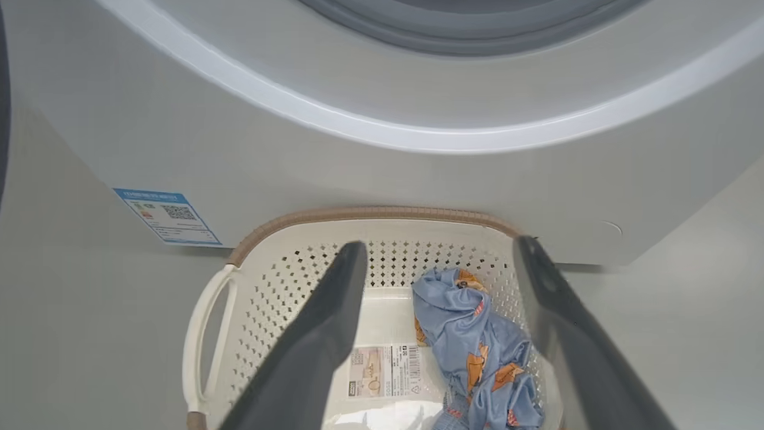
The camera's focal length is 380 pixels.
distance the paper label near (386, 371) and the blue sticker near (164, 209)
Roughly 28.0 cm
So how long's the paper label near (386, 371)?
Roughly 7.5 cm
Depth estimate for the blue sticker, please.
Roughly 37.0 cm
